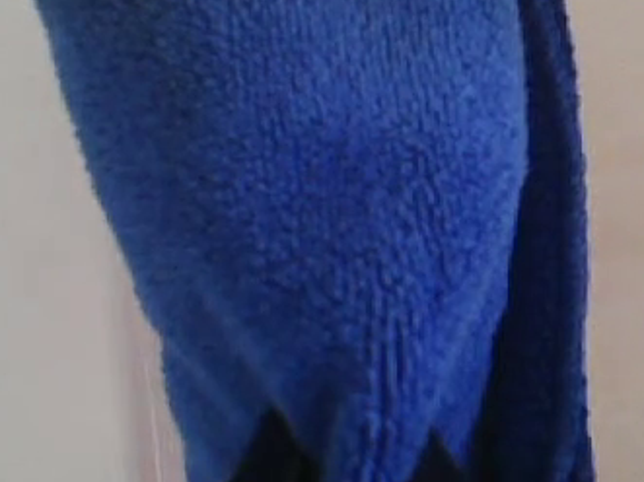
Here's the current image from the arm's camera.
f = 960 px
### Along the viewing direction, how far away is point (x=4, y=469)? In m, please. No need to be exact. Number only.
0.21

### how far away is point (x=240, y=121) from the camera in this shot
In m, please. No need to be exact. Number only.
0.10

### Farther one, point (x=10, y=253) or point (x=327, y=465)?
point (x=10, y=253)

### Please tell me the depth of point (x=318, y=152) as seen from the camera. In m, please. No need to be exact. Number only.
0.10

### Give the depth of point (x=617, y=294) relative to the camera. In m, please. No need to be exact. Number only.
0.18

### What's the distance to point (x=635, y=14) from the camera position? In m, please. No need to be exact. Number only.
0.17

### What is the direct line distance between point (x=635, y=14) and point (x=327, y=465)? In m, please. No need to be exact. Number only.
0.11

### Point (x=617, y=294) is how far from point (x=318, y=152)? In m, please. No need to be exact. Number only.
0.10

